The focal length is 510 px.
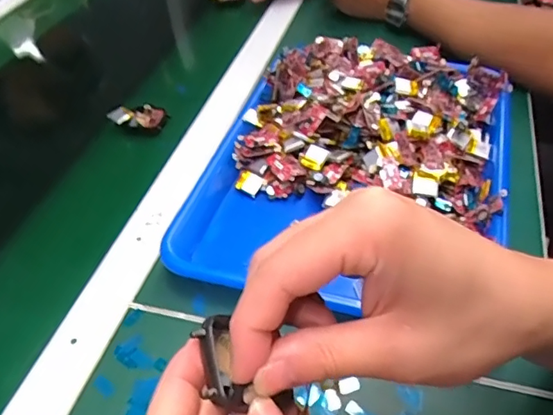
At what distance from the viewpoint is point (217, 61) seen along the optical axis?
52.90 inches

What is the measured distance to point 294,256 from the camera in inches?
7.18

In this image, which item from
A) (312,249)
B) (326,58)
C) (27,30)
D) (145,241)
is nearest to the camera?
(312,249)

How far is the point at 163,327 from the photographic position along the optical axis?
14.66 inches

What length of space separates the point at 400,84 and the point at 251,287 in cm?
34.2

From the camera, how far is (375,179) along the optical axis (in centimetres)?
43.0

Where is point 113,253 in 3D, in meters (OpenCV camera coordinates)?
(-0.134, 0.038, 0.424)

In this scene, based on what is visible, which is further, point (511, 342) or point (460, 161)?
point (460, 161)

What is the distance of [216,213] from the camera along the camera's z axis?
437mm

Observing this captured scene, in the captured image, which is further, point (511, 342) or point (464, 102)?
point (464, 102)

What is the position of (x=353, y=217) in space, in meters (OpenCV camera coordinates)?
(0.027, 0.004, 0.181)

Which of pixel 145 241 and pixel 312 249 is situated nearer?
pixel 312 249

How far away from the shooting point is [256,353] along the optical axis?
0.616 feet

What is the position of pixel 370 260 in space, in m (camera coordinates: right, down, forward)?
(0.033, 0.018, 0.180)

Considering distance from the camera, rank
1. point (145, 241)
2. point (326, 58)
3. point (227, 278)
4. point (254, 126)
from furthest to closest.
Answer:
point (326, 58) → point (254, 126) → point (145, 241) → point (227, 278)

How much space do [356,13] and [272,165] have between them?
0.335 metres

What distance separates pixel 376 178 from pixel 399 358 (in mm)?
260

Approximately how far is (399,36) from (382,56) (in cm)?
13.5

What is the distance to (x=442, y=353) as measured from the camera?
0.596 feet

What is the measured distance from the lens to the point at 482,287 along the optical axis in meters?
0.184

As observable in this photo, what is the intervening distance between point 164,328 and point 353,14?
1.641ft

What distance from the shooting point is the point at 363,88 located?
48.4cm
